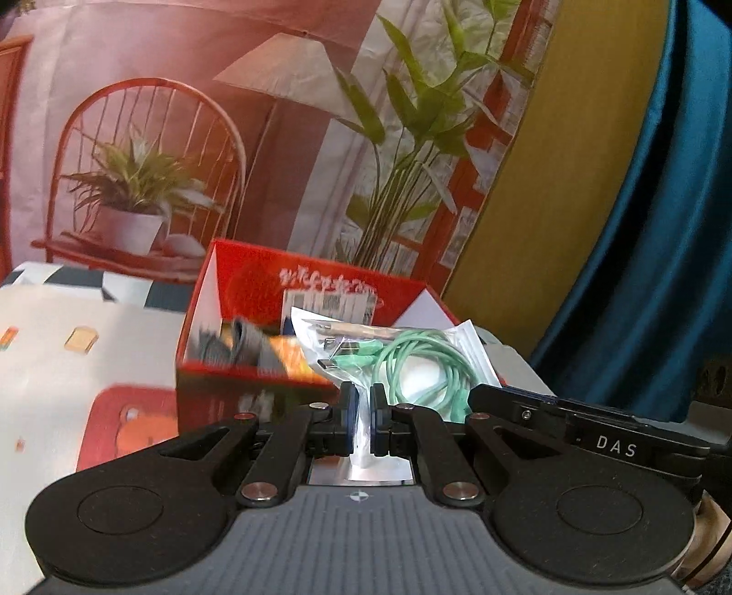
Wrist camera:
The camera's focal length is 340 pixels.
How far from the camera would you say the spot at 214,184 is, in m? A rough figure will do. Maybe 0.55 m.
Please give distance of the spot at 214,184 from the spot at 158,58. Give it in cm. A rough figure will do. Approximately 27 cm.
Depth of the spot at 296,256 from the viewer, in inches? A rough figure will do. 17 in, roughly.
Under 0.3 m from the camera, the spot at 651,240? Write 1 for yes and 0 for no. 0
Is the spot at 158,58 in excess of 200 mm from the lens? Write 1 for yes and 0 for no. 1
